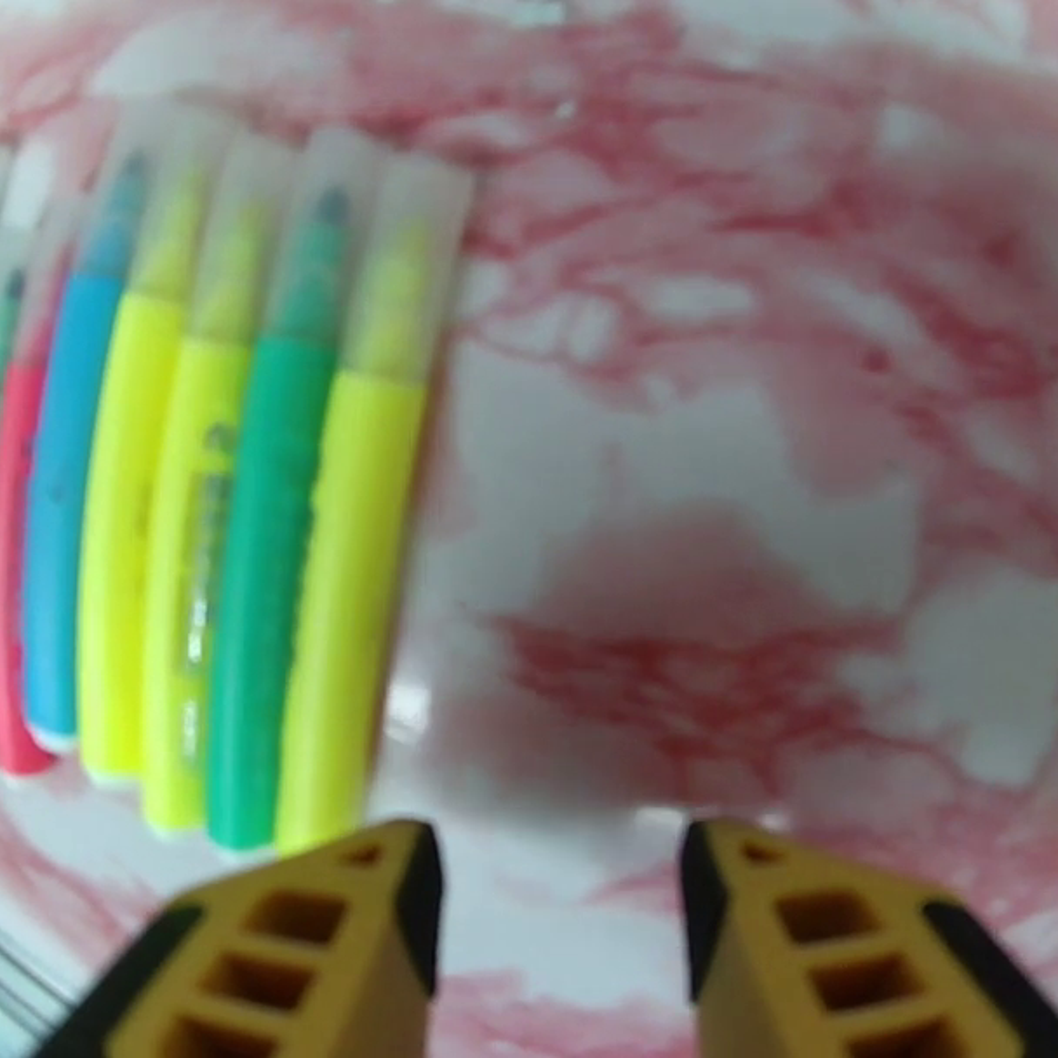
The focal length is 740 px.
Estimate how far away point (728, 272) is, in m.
0.112
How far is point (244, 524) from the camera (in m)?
0.110
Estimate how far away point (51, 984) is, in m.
0.146
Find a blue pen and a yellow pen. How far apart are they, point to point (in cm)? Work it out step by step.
Blue pen: pixel (94, 284), depth ≈ 10.8 cm
Yellow pen: pixel (376, 406), depth ≈ 10.7 cm
Offset in the image plane ≈ 6.4 cm
Depth offset = 10.8 - 10.7 = 0.1 cm
Distance = √(offset in the image plane² + depth offset²) = √(6.4² + 0.1²) = 6.4 cm
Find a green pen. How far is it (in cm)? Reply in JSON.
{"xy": [336, 181], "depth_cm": 11.3}
